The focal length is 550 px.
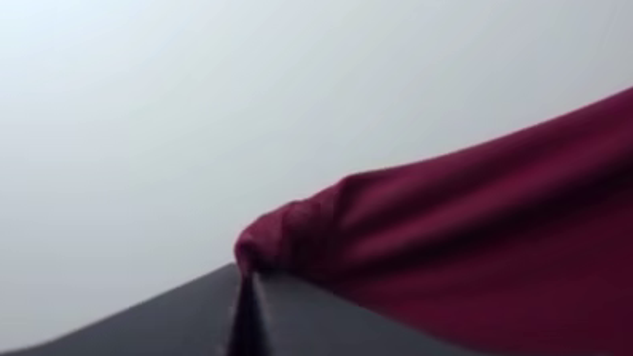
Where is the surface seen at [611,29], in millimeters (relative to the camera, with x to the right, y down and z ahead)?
(396, -184, 634)

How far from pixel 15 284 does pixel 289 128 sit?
39.6cm

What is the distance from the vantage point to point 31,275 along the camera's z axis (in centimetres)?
61.1

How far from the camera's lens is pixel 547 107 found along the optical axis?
0.620 meters

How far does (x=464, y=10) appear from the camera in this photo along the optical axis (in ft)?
2.109

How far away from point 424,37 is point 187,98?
0.970 feet

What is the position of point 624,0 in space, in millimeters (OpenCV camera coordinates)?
(429, -228, 641)

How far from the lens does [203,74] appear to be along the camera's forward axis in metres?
0.646

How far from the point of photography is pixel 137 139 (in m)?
0.636

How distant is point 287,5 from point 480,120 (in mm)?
272

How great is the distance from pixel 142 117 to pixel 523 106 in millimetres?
460

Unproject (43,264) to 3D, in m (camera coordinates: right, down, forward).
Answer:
(-0.332, 0.112, 0.614)

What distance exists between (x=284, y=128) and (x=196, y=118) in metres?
0.105

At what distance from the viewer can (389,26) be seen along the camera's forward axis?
644 mm

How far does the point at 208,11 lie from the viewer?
0.659 metres

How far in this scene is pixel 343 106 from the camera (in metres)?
0.630

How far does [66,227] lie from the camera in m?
0.621

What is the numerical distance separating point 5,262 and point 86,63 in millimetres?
282
